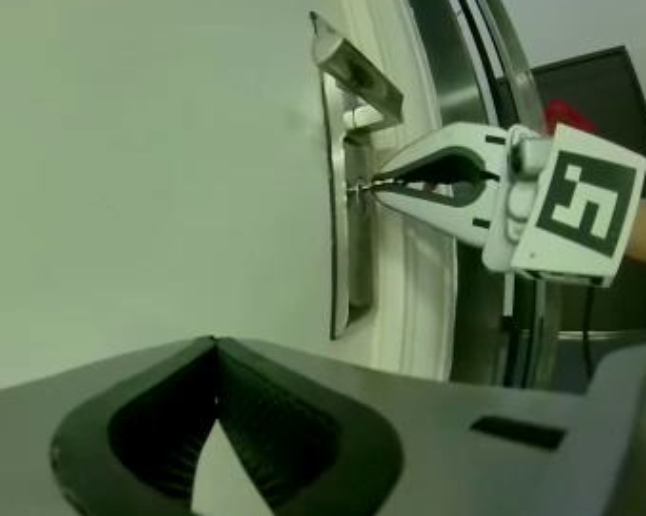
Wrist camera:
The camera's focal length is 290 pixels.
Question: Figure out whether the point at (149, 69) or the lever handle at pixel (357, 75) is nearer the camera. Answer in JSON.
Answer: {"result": "point at (149, 69)"}

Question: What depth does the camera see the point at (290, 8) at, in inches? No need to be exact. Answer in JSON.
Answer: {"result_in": 9}

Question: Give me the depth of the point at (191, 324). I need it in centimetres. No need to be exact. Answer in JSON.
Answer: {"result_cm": 16}

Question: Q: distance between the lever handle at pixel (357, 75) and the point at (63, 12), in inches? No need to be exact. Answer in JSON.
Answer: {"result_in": 7}

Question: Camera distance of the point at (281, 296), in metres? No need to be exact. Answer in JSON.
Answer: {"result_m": 0.21}

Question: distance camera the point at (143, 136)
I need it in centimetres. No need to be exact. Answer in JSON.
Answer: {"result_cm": 12}

